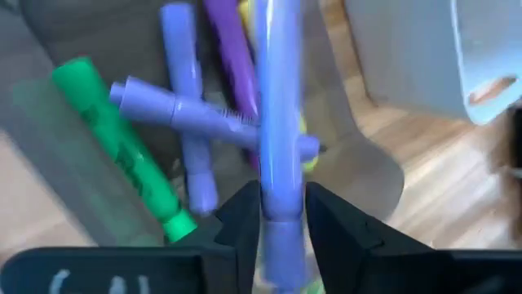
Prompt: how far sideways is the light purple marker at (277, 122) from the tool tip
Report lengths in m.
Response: Relative to the jaws, the side-to-side position of the light purple marker at (277, 122) is 0.005 m to the left.

